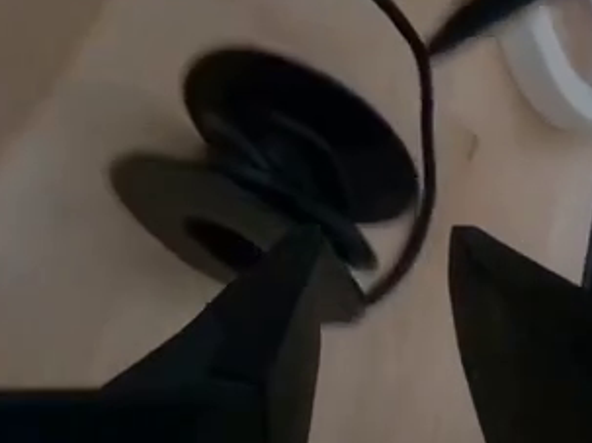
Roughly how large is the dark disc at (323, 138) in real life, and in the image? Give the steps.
Physical span ≈ 6.3 cm
Endpoints: (192, 68), (416, 189)
Span in the image = √((416 − 192)² + (189 − 68)²) = 255 px
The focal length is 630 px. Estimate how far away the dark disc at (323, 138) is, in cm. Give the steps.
Distance from the camera = focal length × physical span ÷ span in the image = 630 × 6.3 ÷ 255 = 15.6 cm
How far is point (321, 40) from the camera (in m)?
0.226
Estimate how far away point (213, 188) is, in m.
0.139
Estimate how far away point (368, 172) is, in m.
0.155
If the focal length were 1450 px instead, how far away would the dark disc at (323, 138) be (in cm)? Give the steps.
Distance from the camera = focal length × physical span ÷ span in the image = 1450 × 6.3 ÷ 255 = 35.8 cm
